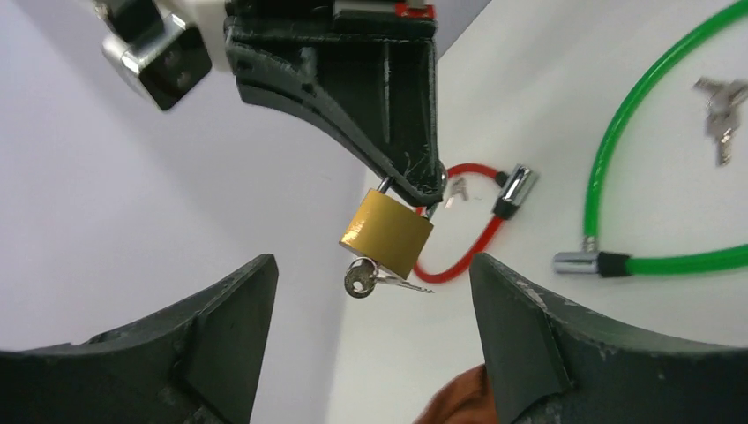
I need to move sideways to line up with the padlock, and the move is 0.2in to the right.
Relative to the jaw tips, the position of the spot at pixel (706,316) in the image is lower.
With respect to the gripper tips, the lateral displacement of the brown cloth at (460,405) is 3.3in to the right.
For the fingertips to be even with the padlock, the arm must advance 0.9in.
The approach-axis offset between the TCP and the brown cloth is 0.5in.
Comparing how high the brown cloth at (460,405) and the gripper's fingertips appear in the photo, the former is lower.
